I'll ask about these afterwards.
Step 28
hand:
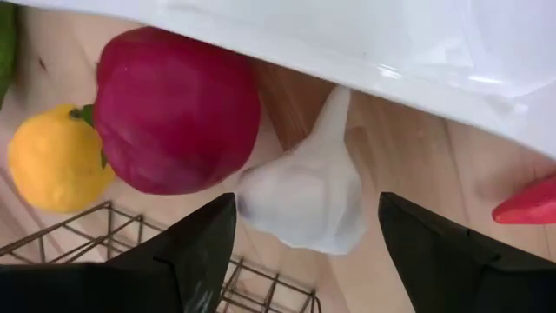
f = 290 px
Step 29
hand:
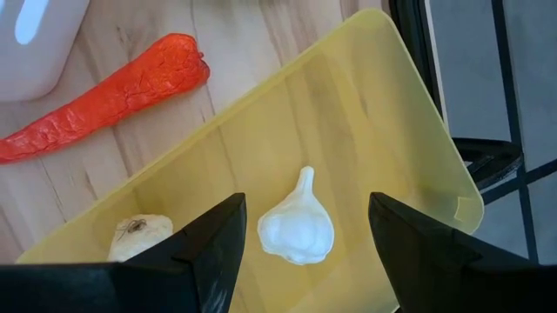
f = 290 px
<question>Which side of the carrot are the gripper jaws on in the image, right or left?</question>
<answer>right</answer>
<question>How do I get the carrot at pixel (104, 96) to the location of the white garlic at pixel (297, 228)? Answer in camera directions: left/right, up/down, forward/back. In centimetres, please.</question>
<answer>11.7 centimeters to the right, 8.4 centimeters down, 2.1 centimeters forward</answer>
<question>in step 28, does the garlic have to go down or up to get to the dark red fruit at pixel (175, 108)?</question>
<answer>up</answer>
